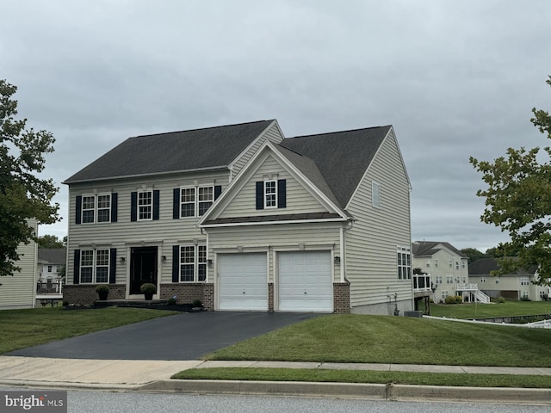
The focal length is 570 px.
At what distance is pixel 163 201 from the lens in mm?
29844

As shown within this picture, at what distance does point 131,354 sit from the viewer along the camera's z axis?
14977mm

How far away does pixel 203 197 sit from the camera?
94.5 ft

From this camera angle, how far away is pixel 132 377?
12.1 metres

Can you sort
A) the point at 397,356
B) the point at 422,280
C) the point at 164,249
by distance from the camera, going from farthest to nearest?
the point at 422,280 → the point at 164,249 → the point at 397,356

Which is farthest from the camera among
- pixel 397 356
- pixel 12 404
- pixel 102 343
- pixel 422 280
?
pixel 422 280

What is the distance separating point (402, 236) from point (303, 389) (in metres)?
22.2

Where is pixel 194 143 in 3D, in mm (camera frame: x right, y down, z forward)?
(-4673, -3635, 32594)

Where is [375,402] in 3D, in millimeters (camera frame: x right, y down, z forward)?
(1716, 3352, 9711)

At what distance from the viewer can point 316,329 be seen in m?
16.7

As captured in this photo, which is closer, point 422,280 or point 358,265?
point 358,265

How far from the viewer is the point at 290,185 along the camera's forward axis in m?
24.0

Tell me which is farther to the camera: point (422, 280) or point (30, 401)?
point (422, 280)

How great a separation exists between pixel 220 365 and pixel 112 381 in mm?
2390

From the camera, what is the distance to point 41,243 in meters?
23.6

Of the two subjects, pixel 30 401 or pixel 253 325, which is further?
pixel 253 325

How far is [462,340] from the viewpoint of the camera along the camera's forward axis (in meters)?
14.8

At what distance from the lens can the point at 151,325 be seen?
20391 millimetres

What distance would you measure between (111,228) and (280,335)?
57.5 feet

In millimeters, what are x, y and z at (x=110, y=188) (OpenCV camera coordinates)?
(-9093, -973, 31297)

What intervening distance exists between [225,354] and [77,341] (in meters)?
6.15

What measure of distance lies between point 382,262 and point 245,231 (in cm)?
742

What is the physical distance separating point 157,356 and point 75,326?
7028 millimetres
